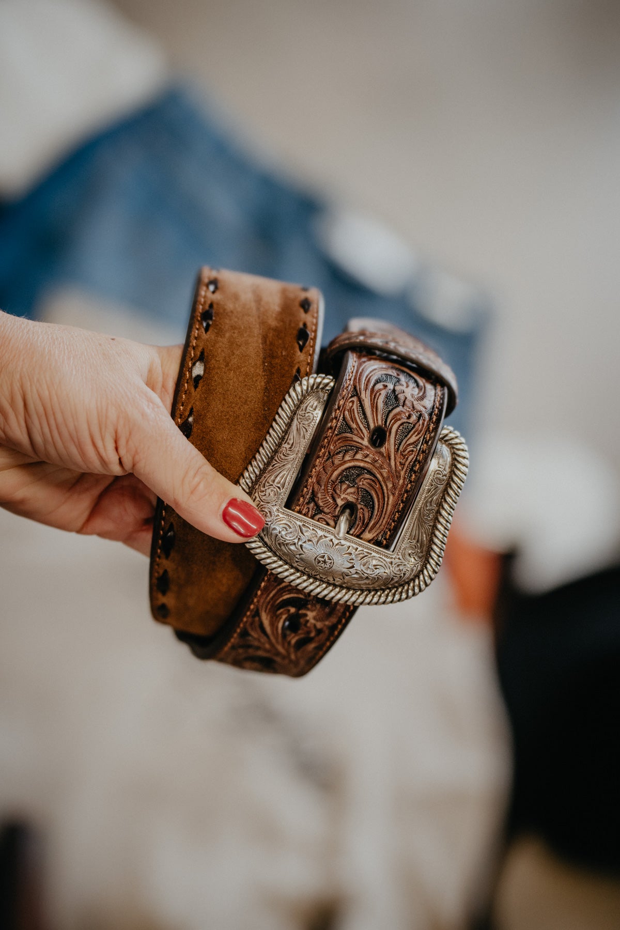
What does the engraved silver buckle at (336, 548) measure across?
1) 14 cm 2) 7 cm 3) 4 cm
2
What's the distance to the engraved silver buckle at (336, 548) from the camera position?
1) 19 cm 2) 3 cm 3) 10 cm 4) 5 cm
1
